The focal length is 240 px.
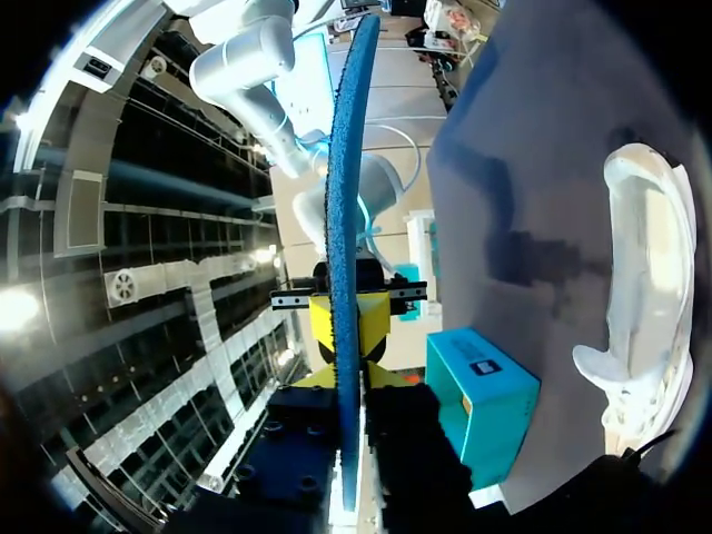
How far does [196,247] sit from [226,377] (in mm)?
3151

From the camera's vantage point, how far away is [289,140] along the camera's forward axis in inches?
19.53

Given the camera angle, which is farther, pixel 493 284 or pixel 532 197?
pixel 493 284

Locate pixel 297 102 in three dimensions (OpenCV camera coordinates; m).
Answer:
(-0.436, -1.307, 1.432)

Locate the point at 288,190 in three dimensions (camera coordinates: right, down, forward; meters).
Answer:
(-0.618, -0.771, 2.071)

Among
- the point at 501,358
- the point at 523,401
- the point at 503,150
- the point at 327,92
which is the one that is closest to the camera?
the point at 523,401

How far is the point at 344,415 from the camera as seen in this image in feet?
0.236

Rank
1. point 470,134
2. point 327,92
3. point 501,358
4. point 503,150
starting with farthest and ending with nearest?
point 327,92, point 470,134, point 501,358, point 503,150

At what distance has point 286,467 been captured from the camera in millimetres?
48

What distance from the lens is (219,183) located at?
494.0cm

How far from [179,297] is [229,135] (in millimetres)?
4467

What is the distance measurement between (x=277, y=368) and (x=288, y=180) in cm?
678.6

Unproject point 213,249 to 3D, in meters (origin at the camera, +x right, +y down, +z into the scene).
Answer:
(-3.456, -0.557, 5.012)

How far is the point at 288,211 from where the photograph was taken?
211.7 centimetres

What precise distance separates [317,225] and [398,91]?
8.021ft

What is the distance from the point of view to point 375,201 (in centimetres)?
35.0

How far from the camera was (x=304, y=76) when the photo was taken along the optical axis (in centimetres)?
127.6

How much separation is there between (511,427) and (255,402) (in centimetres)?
708.0

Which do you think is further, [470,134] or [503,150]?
[470,134]

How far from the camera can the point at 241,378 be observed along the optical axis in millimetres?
5356

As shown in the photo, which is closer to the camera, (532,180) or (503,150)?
(532,180)

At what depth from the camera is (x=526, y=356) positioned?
1.091ft

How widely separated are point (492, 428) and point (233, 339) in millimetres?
6041
